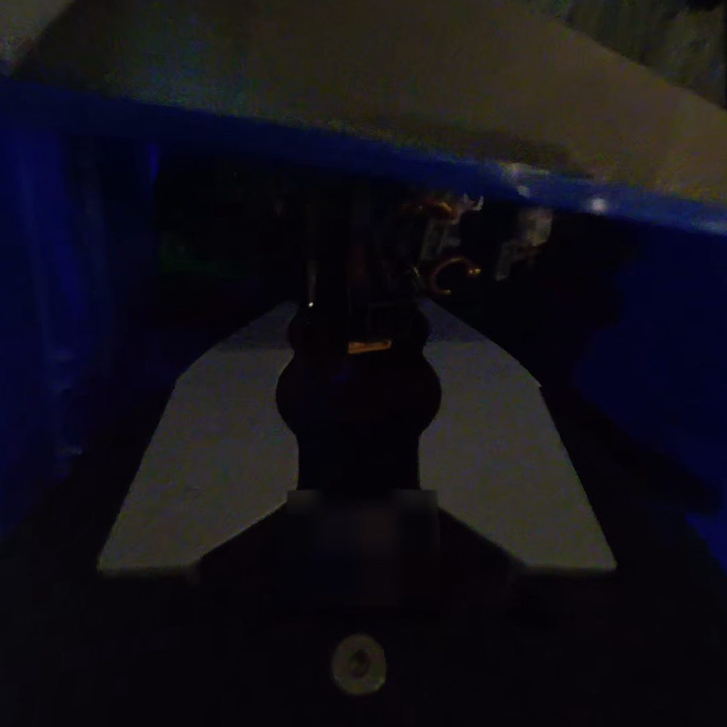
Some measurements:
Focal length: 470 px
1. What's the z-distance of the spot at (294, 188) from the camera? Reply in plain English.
The image puts the spot at (294, 188) at a depth of 5.7 inches.
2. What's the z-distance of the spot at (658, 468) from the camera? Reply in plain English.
The image puts the spot at (658, 468) at a depth of 7.3 inches.
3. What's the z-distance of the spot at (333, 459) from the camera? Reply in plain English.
The image puts the spot at (333, 459) at a depth of 7.0 inches.
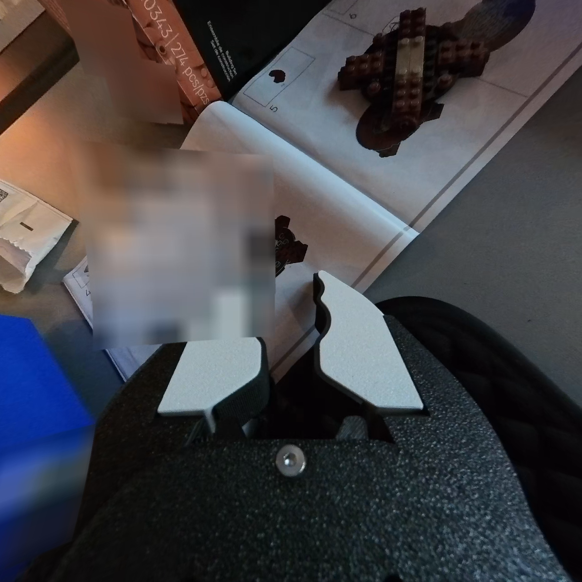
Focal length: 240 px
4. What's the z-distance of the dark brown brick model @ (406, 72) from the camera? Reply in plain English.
The image puts the dark brown brick model @ (406, 72) at a depth of 6.0 inches.
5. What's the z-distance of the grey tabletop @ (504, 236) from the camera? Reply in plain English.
The image puts the grey tabletop @ (504, 236) at a depth of 5.1 inches.
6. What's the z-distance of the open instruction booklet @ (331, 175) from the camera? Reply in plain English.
The image puts the open instruction booklet @ (331, 175) at a depth of 6.2 inches.
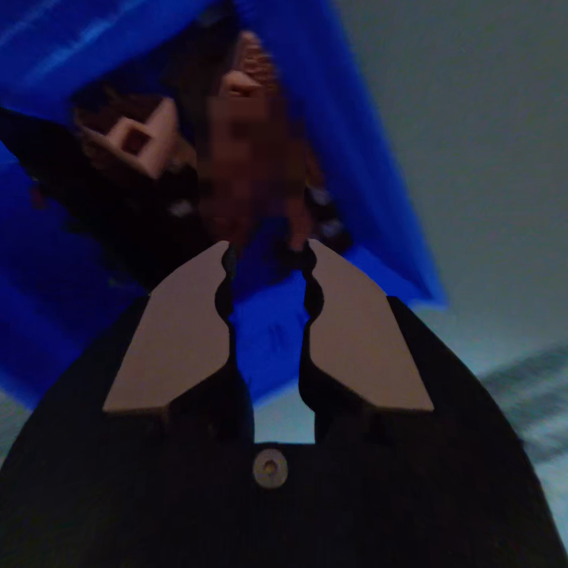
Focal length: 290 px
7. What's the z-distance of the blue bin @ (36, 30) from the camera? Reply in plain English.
The image puts the blue bin @ (36, 30) at a depth of 4.4 inches.
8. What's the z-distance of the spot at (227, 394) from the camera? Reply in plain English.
The image puts the spot at (227, 394) at a depth of 2.9 inches.
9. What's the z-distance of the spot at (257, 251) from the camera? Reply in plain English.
The image puts the spot at (257, 251) at a depth of 9.3 inches.
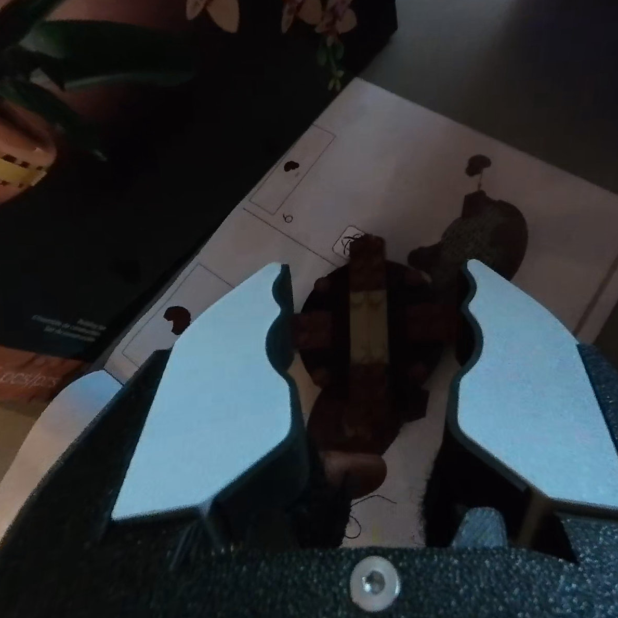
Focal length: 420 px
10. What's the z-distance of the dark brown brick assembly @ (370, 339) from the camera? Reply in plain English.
The image puts the dark brown brick assembly @ (370, 339) at a depth of 6.8 inches.
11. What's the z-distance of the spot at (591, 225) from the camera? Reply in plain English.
The image puts the spot at (591, 225) at a depth of 6.6 inches.
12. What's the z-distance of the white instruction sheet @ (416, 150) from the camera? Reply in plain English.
The image puts the white instruction sheet @ (416, 150) at a depth of 8.0 inches.
